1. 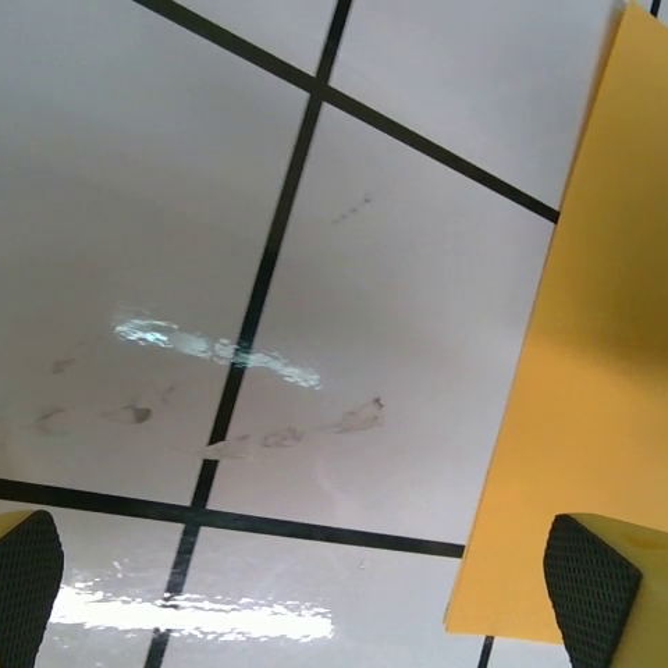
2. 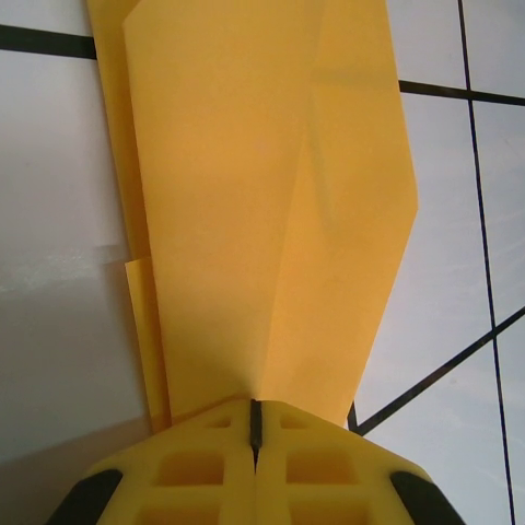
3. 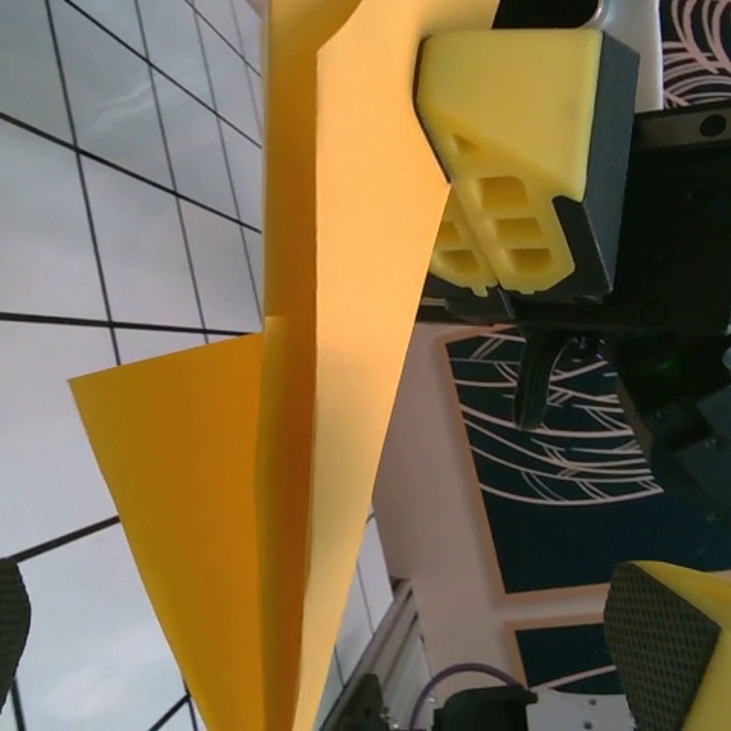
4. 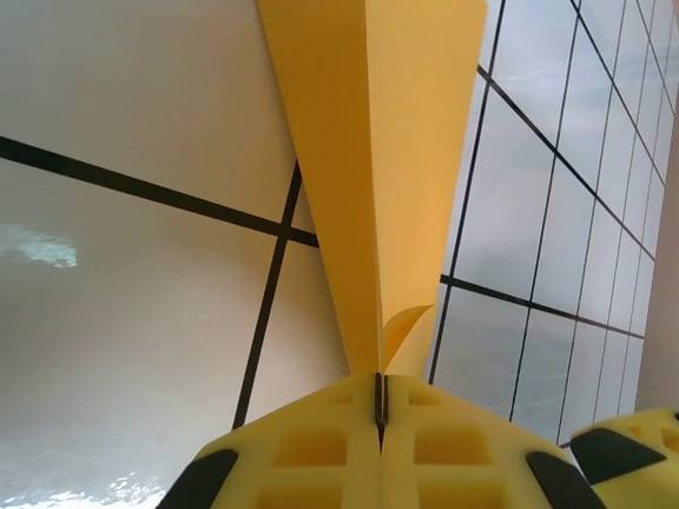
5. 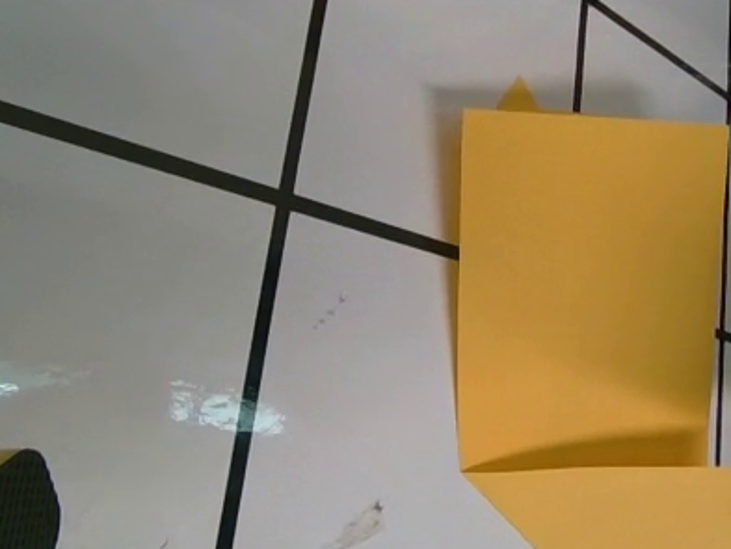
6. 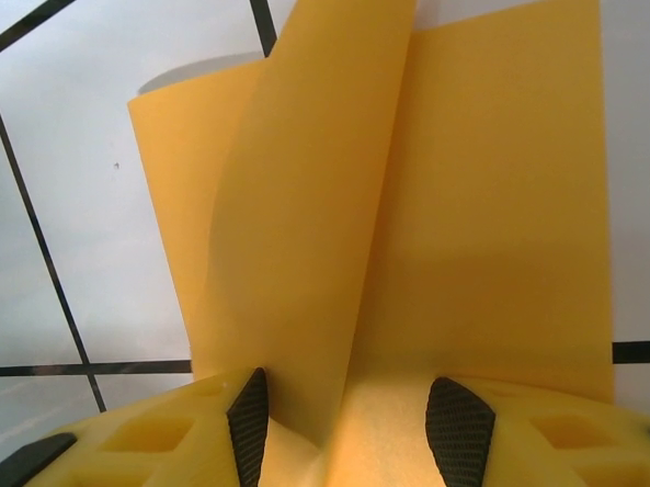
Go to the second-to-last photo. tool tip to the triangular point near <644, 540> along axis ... 4 inches.
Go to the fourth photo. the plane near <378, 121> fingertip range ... 4 inches.
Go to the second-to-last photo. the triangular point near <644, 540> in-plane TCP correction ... Right by 3 inches, down by 5 inches.
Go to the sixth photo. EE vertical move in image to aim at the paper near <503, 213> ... Up.
